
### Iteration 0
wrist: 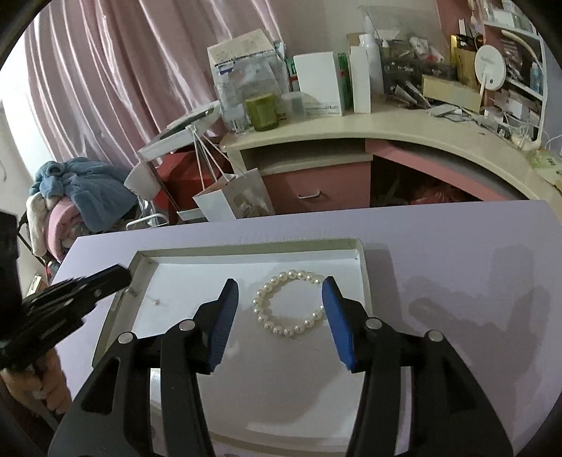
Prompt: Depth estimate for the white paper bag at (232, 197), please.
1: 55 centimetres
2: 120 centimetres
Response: 1: 55 centimetres

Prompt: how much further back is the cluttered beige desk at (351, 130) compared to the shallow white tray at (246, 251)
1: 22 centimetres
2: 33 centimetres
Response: 1: 22 centimetres

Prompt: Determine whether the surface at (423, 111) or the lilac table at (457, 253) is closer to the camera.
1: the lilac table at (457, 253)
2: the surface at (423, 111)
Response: 1: the lilac table at (457, 253)


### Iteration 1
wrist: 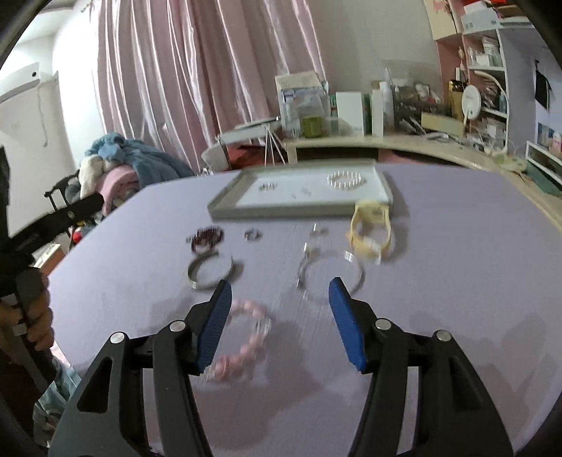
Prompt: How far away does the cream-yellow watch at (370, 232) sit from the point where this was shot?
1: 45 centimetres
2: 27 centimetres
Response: 2: 27 centimetres

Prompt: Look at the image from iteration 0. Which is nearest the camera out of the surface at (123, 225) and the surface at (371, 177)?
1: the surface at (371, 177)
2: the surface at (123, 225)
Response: 1: the surface at (371, 177)

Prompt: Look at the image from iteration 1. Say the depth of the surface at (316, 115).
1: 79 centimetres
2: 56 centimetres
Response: 1: 79 centimetres

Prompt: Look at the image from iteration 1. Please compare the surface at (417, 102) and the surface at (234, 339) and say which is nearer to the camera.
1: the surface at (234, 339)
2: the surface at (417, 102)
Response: 1: the surface at (234, 339)

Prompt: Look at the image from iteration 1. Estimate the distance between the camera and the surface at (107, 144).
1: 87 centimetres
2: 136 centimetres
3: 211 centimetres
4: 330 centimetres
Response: 1: 87 centimetres

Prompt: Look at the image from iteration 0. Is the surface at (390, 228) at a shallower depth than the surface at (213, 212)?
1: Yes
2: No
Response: 1: Yes

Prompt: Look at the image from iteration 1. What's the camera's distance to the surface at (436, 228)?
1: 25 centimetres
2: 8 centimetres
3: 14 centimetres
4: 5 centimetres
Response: 1: 25 centimetres

